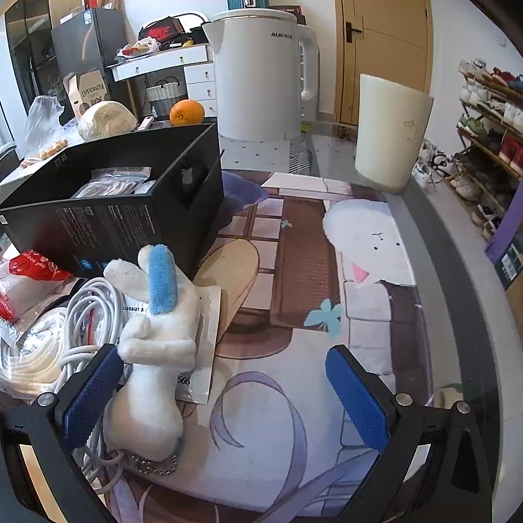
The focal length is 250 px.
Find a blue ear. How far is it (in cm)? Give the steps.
Position in the image: (163, 285)
Edges: (162, 244), (163, 313)
Span in the image = √((163 - 162)² + (313 - 244)²) = 69 px
True span ≈ 3.1 cm
Depth = focal length × true span / span in the image = 250 × 3.1 / 69 = 11.2 cm
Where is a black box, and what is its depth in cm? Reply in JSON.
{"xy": [82, 233], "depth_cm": 13.1}
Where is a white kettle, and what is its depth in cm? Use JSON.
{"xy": [256, 75], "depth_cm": 25.7}
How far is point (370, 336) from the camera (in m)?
0.126
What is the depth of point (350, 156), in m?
0.293
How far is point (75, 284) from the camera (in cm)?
16.6
